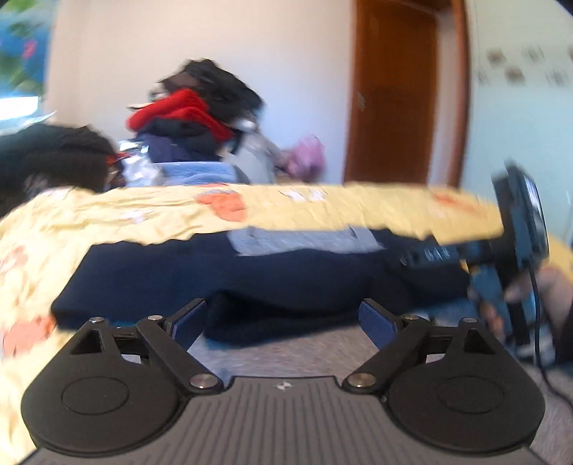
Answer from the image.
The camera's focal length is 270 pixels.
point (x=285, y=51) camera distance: 188 centimeters
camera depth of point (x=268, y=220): 43 centimeters
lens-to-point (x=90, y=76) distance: 176 centimeters
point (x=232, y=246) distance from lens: 34 centimeters
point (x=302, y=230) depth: 40 centimeters
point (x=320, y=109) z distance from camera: 211 centimeters
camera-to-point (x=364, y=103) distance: 205 centimeters
